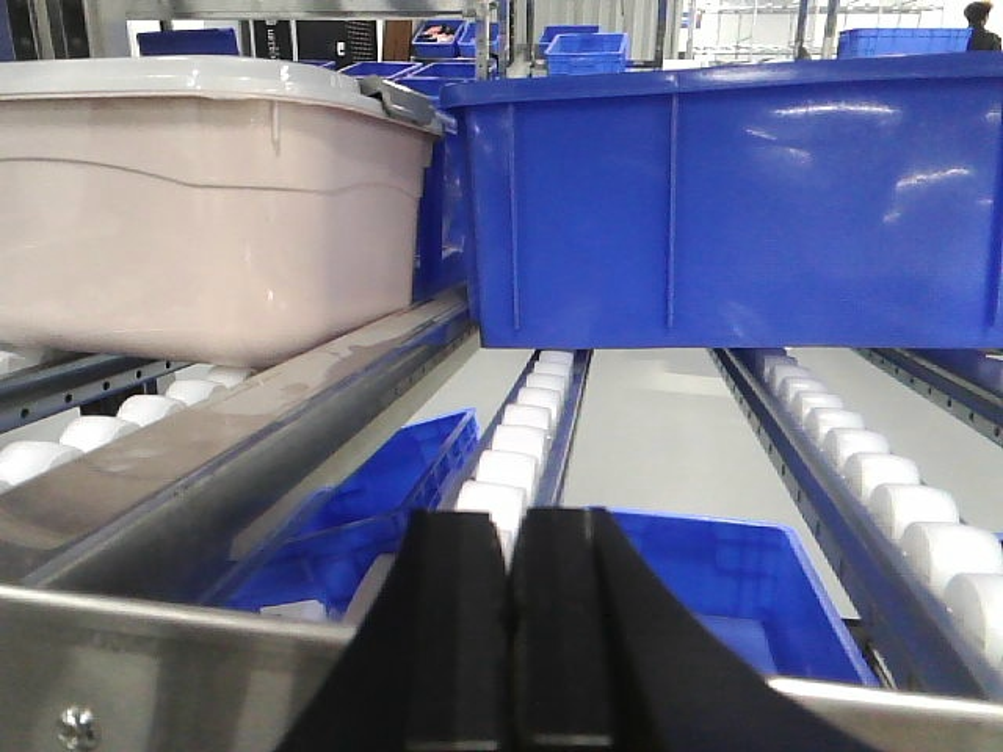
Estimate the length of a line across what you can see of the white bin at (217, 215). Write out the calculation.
True size ~ 15.4 cm
Edges: (217, 57), (217, 362)
Size in pixels = 362 - 57 = 305 px
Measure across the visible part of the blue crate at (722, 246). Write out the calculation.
True size ~ 17.3 cm
Edges: (722, 67), (723, 346)
Size in pixels = sqrt((723 - 722)**2 + (346 - 67)**2) = 279 px
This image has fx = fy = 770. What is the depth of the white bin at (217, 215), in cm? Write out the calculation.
Distance from the camera = focal length * true size / size in pixels = 770 * 15.4 / 305 = 38.9 cm
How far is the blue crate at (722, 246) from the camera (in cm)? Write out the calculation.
Distance from the camera = focal length * true size / size in pixels = 770 * 17.3 / 279 = 47.7 cm
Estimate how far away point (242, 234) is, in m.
0.392
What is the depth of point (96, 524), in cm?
18.9
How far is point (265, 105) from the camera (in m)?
0.371
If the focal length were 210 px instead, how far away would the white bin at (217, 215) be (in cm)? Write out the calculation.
Distance from the camera = focal length * true size / size in pixels = 210 * 15.4 / 305 = 10.6 cm
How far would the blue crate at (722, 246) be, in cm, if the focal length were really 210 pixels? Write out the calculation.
Distance from the camera = focal length * true size / size in pixels = 210 * 17.3 / 279 = 13.0 cm
